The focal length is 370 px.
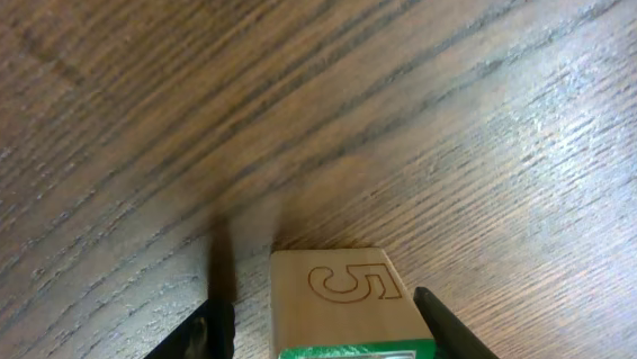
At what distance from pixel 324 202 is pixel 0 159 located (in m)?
0.069

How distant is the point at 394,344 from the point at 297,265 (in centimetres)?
2.9

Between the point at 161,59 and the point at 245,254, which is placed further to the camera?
the point at 245,254

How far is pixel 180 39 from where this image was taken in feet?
0.226

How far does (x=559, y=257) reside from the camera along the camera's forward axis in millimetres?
107

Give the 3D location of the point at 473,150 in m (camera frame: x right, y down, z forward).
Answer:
(0.037, -0.007, 0.088)

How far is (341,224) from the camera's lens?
0.091 m

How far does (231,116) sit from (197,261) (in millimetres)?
38

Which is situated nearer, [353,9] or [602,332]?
[353,9]

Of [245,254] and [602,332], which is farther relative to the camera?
[602,332]

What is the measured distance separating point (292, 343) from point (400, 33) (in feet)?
0.208

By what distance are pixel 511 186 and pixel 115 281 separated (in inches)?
4.03

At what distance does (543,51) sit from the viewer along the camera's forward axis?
81 millimetres

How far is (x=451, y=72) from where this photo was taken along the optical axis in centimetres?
8.0

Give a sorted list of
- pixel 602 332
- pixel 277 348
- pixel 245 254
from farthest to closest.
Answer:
pixel 602 332
pixel 245 254
pixel 277 348

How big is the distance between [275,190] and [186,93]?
28mm

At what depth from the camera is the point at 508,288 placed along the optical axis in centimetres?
10.9

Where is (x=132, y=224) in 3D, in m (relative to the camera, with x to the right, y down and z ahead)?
(-0.043, 0.010, 0.082)

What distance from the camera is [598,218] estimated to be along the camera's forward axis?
4.08 inches

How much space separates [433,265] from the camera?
0.331ft

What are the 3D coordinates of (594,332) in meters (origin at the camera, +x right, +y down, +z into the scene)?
(0.094, 0.052, 0.124)

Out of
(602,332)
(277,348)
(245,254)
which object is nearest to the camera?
(277,348)

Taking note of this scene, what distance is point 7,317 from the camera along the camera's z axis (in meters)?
0.087
